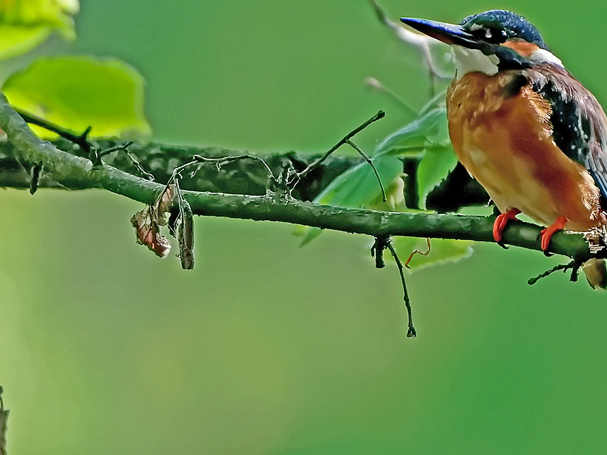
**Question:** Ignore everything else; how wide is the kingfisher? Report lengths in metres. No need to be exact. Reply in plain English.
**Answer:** I'd say 0.06 metres.

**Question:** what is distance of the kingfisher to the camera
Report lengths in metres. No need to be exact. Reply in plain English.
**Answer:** About 0.62 metres.

